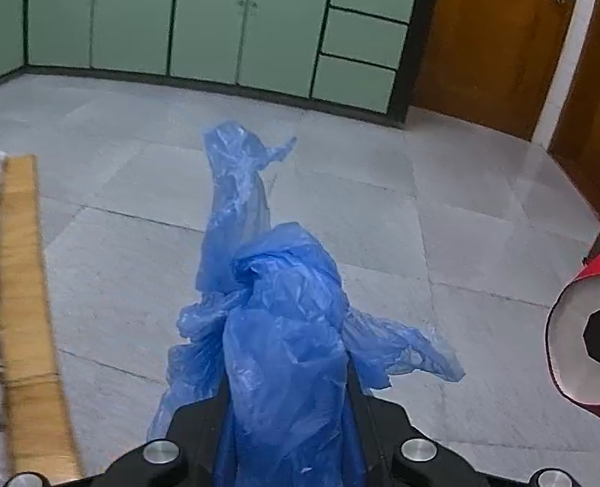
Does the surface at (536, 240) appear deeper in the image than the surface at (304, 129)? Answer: no
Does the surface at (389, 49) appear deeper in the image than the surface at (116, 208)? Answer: yes
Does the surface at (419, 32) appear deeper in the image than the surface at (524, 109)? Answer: no
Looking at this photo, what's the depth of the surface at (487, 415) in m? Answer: 0.8m
